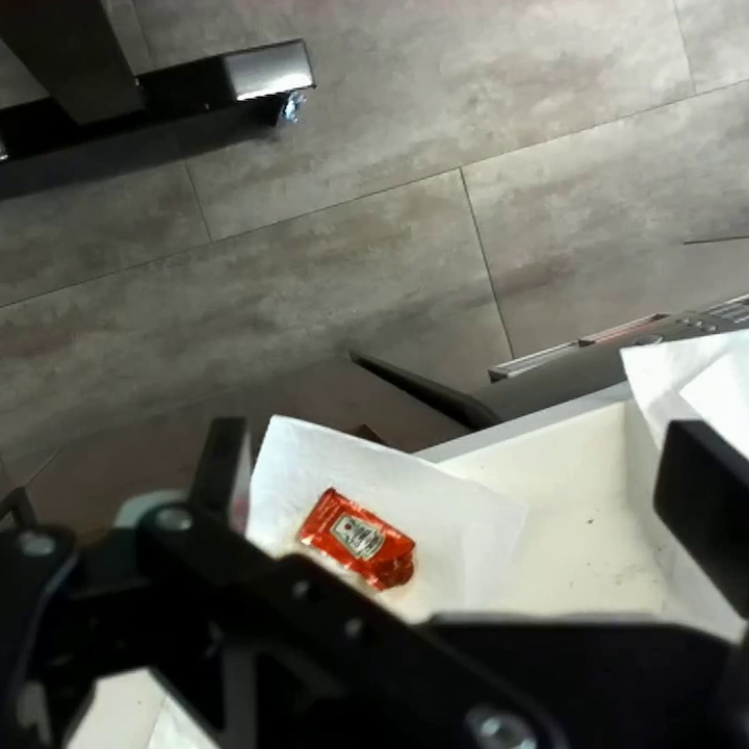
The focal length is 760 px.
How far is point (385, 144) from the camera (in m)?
1.259
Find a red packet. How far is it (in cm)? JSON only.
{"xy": [341, 532], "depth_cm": 49.5}
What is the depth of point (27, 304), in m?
1.213
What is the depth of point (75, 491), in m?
0.861
